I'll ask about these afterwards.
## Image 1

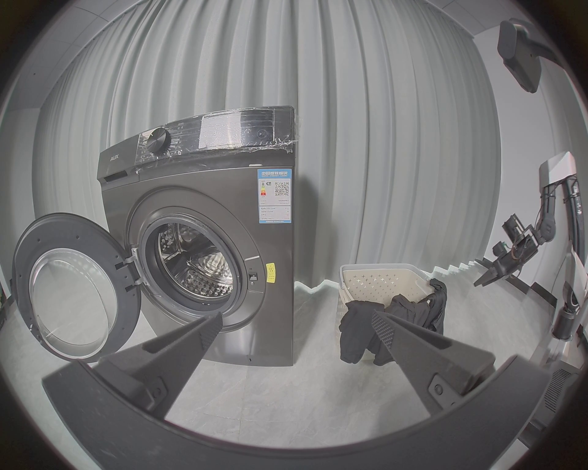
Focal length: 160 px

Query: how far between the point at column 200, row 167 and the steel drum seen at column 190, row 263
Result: 57.9 centimeters.
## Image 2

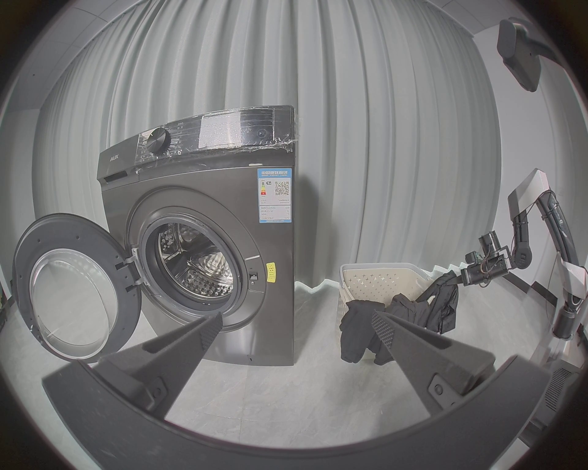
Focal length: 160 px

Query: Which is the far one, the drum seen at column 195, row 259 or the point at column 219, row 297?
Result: The drum seen at column 195, row 259.
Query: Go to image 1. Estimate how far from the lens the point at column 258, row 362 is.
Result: 51.2 centimeters.
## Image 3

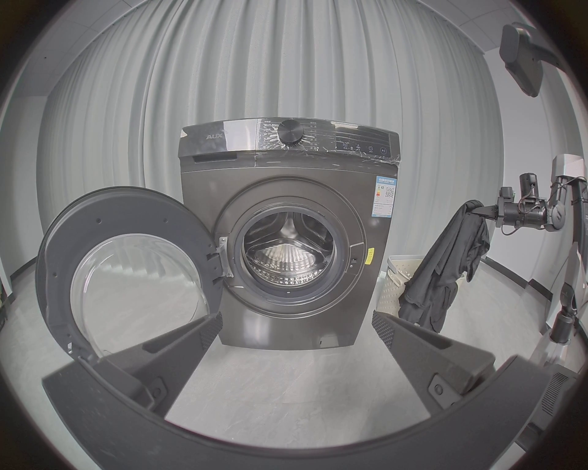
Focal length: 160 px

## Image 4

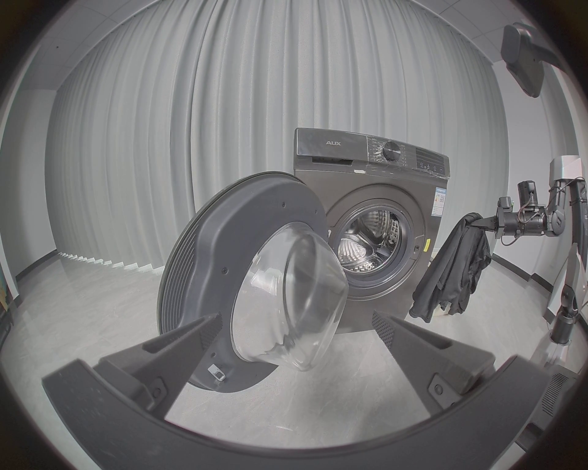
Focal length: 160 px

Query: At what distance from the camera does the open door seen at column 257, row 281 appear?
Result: 20.4 centimeters.
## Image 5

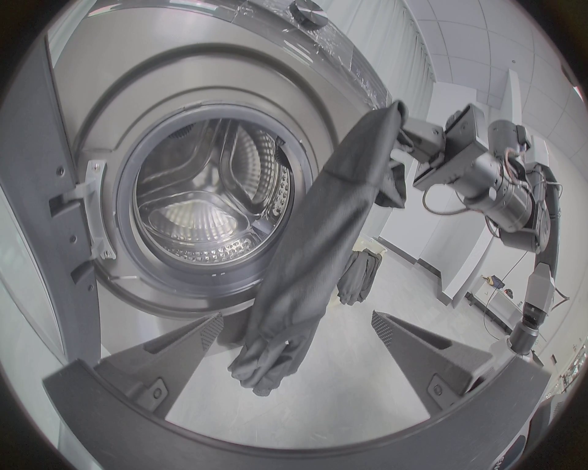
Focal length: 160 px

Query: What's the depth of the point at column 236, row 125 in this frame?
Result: 38.6 centimeters.
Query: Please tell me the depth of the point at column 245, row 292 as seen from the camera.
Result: 32.7 centimeters.
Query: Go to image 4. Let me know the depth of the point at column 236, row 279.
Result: 18.6 centimeters.
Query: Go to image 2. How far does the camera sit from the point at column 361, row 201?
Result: 85.1 centimeters.
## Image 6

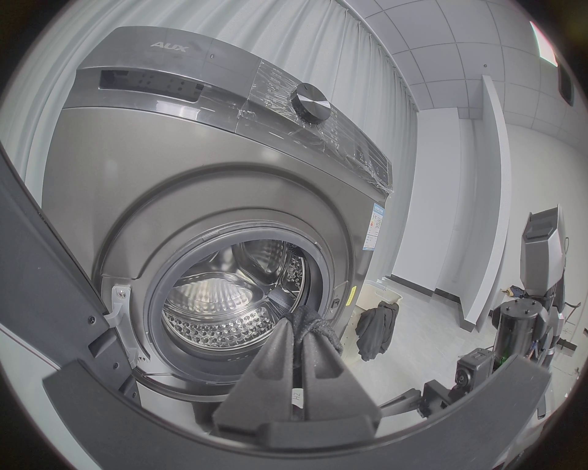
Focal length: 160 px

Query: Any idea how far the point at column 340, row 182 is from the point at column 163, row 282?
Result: 28.4 centimeters.
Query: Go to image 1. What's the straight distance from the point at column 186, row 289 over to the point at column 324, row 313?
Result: 70.5 centimeters.
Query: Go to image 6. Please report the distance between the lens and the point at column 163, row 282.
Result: 14.3 centimeters.
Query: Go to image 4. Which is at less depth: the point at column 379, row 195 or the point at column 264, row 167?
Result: The point at column 379, row 195.
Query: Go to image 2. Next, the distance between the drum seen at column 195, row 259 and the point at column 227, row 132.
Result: 63.9 centimeters.
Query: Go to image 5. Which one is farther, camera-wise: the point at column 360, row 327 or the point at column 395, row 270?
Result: The point at column 395, row 270.
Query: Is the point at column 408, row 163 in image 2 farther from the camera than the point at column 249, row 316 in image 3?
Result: Yes.
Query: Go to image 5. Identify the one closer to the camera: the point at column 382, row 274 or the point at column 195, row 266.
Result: The point at column 195, row 266.
